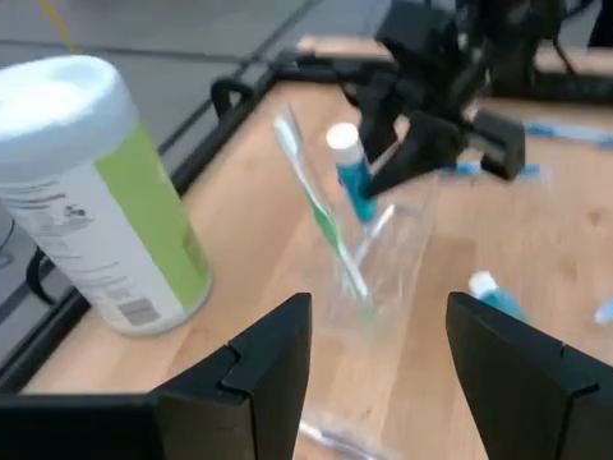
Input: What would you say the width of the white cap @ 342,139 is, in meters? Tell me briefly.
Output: From the image, the width of the white cap @ 342,139 is estimated at 0.02 meters.
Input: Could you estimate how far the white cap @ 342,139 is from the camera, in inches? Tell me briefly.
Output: The z-distance from the camera to the white cap @ 342,139 is 11 inches.
